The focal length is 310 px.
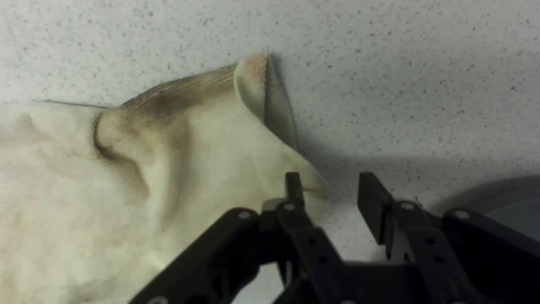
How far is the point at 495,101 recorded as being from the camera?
0.208 meters

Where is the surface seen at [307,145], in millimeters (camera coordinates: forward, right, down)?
(223, 26, -5)

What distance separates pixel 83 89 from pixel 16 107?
0.042 metres

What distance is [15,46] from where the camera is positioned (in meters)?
0.189

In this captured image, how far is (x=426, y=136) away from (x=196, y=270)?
0.191 metres

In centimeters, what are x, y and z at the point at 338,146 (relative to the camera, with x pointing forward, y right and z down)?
(22.4, 4.9, -0.5)

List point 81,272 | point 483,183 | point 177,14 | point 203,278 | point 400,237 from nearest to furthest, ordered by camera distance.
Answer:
point 203,278 → point 400,237 → point 177,14 → point 483,183 → point 81,272

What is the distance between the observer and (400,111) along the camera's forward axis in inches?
8.32

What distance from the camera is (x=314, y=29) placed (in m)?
0.186

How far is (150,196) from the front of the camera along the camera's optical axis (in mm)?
218

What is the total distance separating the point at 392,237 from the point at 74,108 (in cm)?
20.2

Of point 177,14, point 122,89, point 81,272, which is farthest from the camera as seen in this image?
point 81,272

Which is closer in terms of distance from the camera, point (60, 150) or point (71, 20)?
point (71, 20)

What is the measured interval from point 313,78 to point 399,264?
0.133 meters

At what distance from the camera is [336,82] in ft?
0.662

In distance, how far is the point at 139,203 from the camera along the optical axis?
0.224m

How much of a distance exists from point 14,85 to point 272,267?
0.237m

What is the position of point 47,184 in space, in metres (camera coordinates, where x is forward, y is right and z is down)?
(0.234, -0.170, 0.024)

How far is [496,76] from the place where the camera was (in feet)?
0.656

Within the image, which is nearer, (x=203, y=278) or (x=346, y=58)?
(x=203, y=278)

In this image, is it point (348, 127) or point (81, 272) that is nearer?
point (348, 127)

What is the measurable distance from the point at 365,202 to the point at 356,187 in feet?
0.261

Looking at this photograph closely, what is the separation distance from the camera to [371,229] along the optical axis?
15.3 centimetres
